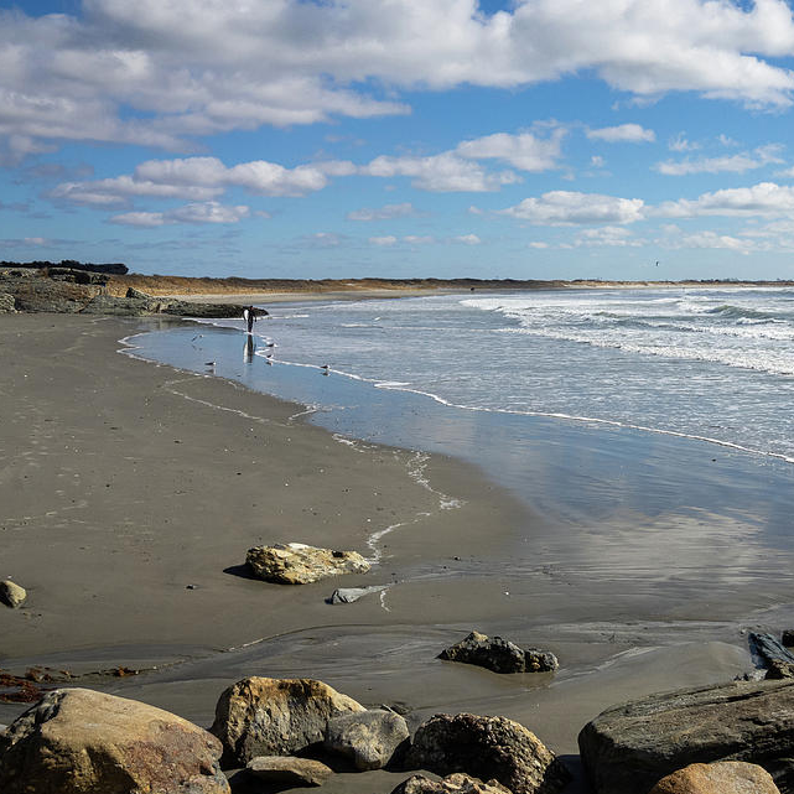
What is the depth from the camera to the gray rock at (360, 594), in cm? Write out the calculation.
Edge pixels: (330, 595), (384, 591)
Physical size across the line of sight ≈ 35.5 cm
Size in pixels = √((384 - 330)² + (595 - 591)²) = 54 px
Focal length ≈ 860 px
Distance from the camera = focal length · physical size / size in pixels = 860 · 35.5 / 54 = 565.4 cm
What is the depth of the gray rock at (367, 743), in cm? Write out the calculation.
Edge pixels: (324, 736), (409, 736)
Physical size across the line of sight ≈ 34.8 cm
Size in pixels = 409 - 324 = 85 px
Distance from the camera = focal length · physical size / size in pixels = 860 · 34.8 / 85 = 352.1 cm
